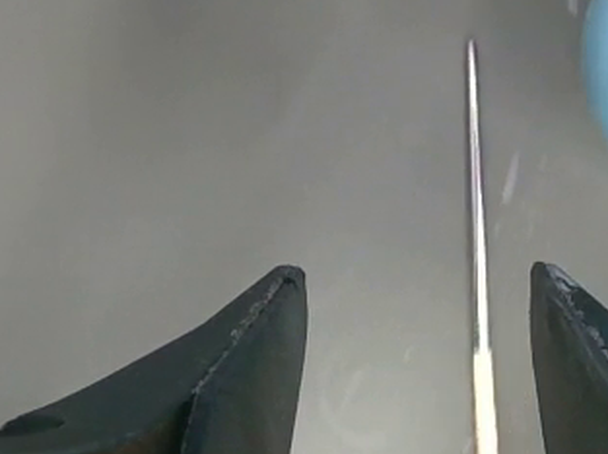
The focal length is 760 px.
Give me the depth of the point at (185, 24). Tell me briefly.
Looks like 22.7 cm.
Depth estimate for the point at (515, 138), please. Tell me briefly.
Roughly 24.4 cm.
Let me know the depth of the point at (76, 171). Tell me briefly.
23.7 cm from the camera.
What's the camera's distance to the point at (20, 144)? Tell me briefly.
About 23.3 cm.
